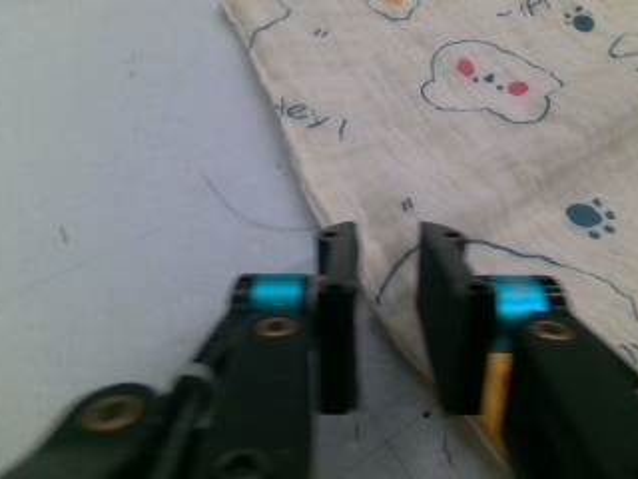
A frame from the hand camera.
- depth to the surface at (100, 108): 15.3 centimeters
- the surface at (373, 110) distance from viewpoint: 15.0 centimeters
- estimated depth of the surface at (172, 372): 10.5 centimeters
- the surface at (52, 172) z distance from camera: 13.8 centimeters
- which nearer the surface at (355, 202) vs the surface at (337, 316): the surface at (337, 316)
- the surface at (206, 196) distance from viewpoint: 13.4 centimeters
